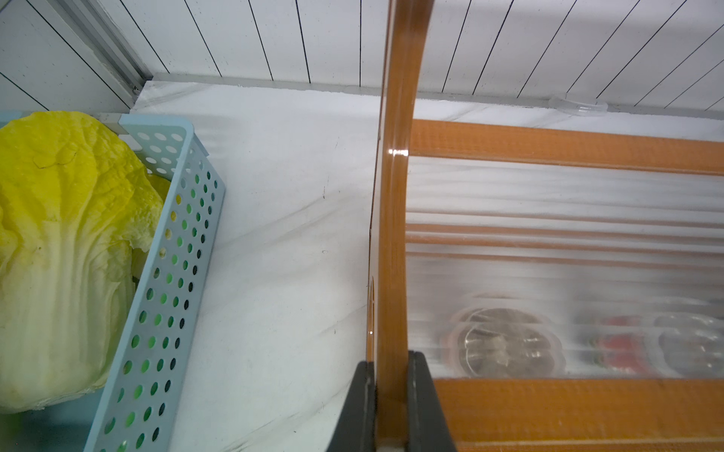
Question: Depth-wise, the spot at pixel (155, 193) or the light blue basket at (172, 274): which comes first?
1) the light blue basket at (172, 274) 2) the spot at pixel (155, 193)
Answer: 1)

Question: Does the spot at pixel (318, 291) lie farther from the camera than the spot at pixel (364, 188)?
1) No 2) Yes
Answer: 1)

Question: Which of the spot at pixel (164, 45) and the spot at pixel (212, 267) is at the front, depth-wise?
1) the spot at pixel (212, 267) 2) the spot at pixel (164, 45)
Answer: 1)

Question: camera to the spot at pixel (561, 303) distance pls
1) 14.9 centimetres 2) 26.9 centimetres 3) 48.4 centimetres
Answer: 2)

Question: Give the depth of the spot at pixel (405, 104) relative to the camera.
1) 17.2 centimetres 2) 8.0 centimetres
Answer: 2)

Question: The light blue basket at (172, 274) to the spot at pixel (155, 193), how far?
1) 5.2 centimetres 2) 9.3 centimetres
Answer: 2)

